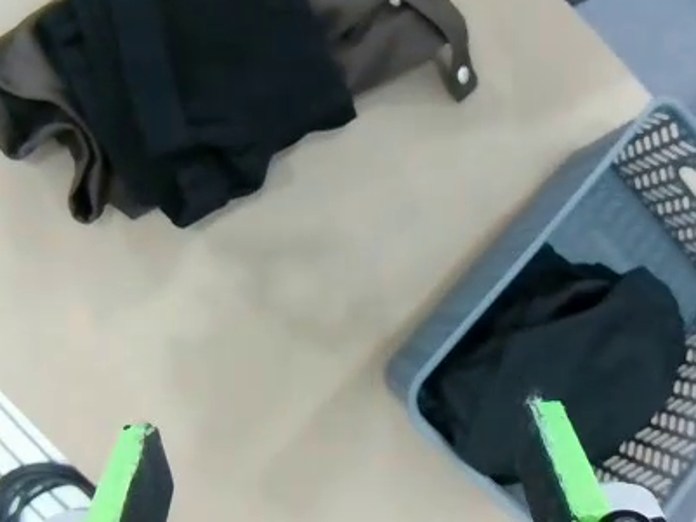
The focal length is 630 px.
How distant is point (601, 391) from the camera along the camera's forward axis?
0.395 meters

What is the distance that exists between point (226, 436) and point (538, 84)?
402 mm

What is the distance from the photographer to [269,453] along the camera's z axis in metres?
0.483

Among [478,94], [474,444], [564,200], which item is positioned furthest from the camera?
[478,94]

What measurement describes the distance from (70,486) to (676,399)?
0.590 metres

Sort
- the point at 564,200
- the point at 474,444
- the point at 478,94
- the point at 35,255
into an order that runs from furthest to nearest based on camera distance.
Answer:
1. the point at 478,94
2. the point at 35,255
3. the point at 564,200
4. the point at 474,444

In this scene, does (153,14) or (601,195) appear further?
(601,195)

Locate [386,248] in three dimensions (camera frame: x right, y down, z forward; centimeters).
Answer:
(3.0, -1.0, 50.4)

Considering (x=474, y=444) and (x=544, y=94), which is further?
(x=544, y=94)

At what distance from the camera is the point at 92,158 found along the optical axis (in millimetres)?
408

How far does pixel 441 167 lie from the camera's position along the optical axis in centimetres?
51.4

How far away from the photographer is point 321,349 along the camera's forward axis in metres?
0.493

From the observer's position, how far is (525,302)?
39.7 centimetres

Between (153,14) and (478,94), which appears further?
(478,94)

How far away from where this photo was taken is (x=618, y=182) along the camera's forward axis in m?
0.537

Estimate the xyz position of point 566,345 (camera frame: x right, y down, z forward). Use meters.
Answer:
(0.134, 0.052, 0.371)

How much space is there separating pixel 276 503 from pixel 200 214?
0.249 m

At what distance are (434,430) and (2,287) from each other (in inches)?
13.84

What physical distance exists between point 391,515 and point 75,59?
0.422 metres

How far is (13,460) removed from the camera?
581mm

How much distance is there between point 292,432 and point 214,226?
0.173 metres

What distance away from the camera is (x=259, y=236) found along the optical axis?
19.27 inches

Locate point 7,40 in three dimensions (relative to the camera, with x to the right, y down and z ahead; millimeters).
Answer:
(-261, -168, 414)
